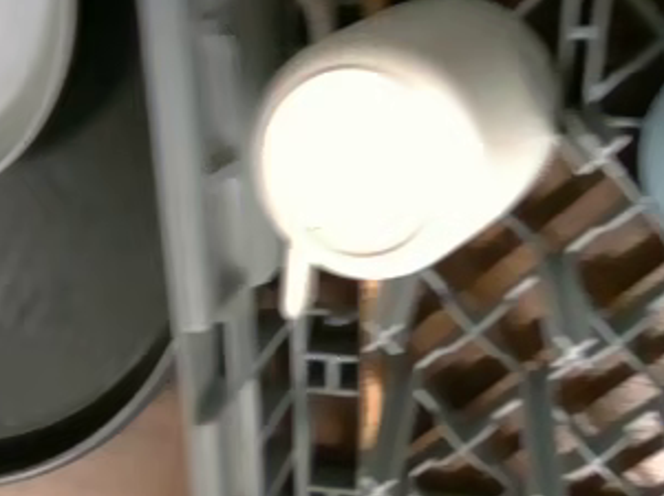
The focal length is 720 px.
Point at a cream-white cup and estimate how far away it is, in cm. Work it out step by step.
Pixel: (404, 131)
Edges: (356, 24), (443, 255)
Apparent size = √((443 - 356)² + (255 - 24)²) = 247 px
True size ≈ 5.8 cm
Depth = focal length × true size / apparent size = 720 × 5.8 / 247 = 16.9 cm
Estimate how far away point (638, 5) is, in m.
0.227
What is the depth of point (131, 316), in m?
0.318
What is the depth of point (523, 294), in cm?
28.5
